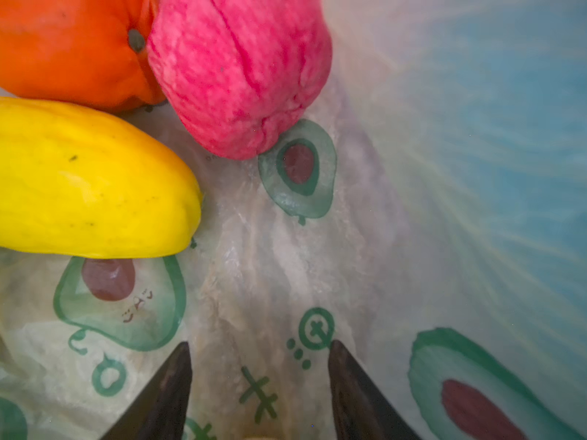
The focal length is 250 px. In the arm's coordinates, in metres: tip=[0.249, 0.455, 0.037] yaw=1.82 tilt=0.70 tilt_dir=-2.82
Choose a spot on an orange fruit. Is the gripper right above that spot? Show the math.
Orange fruit: pixel (57, 50)
Spot straight below the gripper: (257, 342)
Error right in the image ≈ -0.067 m
Error up in the image ≈ 0.099 m
Image right, in the arm's axes = (cos(yaw), sin(yaw)) = (cos(1.82), sin(1.82)) = (-0.247, 0.969)
Image up, in the arm's axes = (-sin(yaw), cos(yaw)) = (-0.969, -0.247)
Move = error right × image right + error up × image up = -0.067 × (-0.247, 0.969) + 0.099 × (-0.969, -0.247) = (-0.079, -0.089) m
Goal = tip + move = (0.249, 0.455) + (-0.079, -0.089) = (0.170, 0.366) m
Distance to move = √((-0.079)² + (-0.089)²) = 0.119 m
Lined up (within 0.02 m)? 0.119 ≥ 0.02, so no
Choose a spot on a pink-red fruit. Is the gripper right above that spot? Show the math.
Pink-red fruit: pixel (239, 76)
Spot straight below the gripper: (257, 342)
Error right in the image ≈ -0.002 m
Error up in the image ≈ 0.083 m
Image right, in the arm's axes = (cos(yaw), sin(yaw)) = (cos(1.82), sin(1.82)) = (-0.247, 0.969)
Image up, in the arm's axes = (-sin(yaw), cos(yaw)) = (-0.969, -0.247)
Move = error right × image right + error up × image up = -0.002 × (-0.247, 0.969) + 0.083 × (-0.969, -0.247) = (-0.080, -0.022) m
Goal = tip + move = (0.249, 0.455) + (-0.080, -0.022) = (0.169, 0.433) m
Distance to move = √((-0.080)² + (-0.022)²) = 0.083 m
Lined up (within 0.02 m)? 0.083 ≥ 0.02, so no
